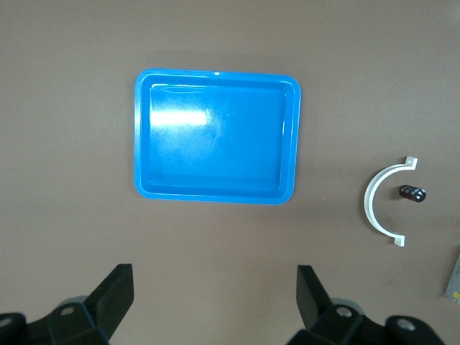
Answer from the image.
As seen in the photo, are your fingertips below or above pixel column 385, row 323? above
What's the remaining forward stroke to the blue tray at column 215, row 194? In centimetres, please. 43.1 centimetres
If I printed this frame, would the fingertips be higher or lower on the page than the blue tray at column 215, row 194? lower
